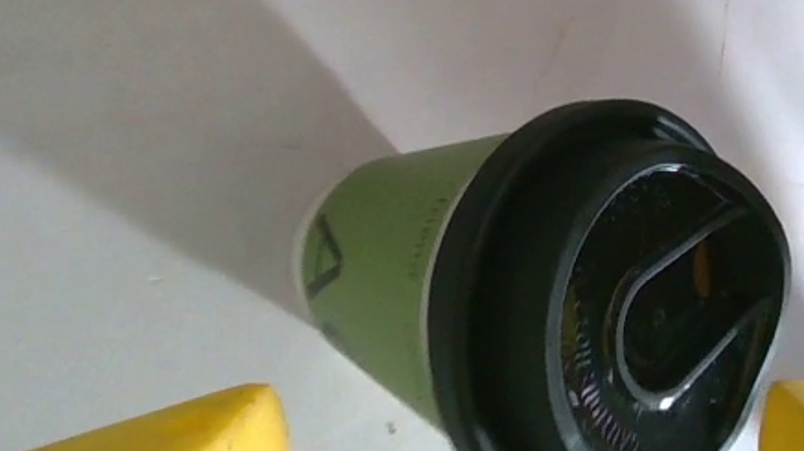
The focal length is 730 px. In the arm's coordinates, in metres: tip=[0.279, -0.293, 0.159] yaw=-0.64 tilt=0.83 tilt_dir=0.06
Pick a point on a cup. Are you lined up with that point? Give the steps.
Cup: at (379, 265)
Spot straight below the gripper: (199, 299)
Offset right in the image ≈ 0.016 m
Offset up in the image ≈ 0.013 m
Image right, in the arm's axes = (cos(yaw), sin(yaw)) = (cos(-0.64), sin(-0.64)) = (0.802, -0.597)
Image up, in the arm's axes = (-sin(yaw), cos(yaw)) = (0.597, 0.802)
Move = offset right · image right + offset up · image up = 0.016 · (0.802, -0.597) + 0.013 · (0.597, 0.802) = (0.021, 0.001) m
New position = tip + move = (0.279, -0.293) + (0.021, 0.001) = (0.300, -0.292) m
Length of the move = √(0.021² + 0.001²) = 0.021 m
Lined up (within 0.02 m)? 0.021 ≥ 0.02, so no
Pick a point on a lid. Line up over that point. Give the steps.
Lid: at (630, 310)
Spot straight below the gripper: (199, 299)
Offset right in the image ≈ 0.044 m
Offset up in the image ≈ 0.006 m
Image right, in the arm's axes = (cos(yaw), sin(yaw)) = (cos(-0.64), sin(-0.64)) = (0.802, -0.597)
Image up, in the arm's axes = (-sin(yaw), cos(yaw)) = (0.597, 0.802)
Move = offset right · image right + offset up · image up = 0.044 · (0.802, -0.597) + 0.006 · (0.597, 0.802) = (0.039, -0.021) m
New position = tip + move = (0.279, -0.293) + (0.039, -0.021) = (0.318, -0.314) m
Length of the move = √(0.039² + (-0.021)²) = 0.044 m
Already lined up (within 0.02 m)? 0.044 ≥ 0.02, so no
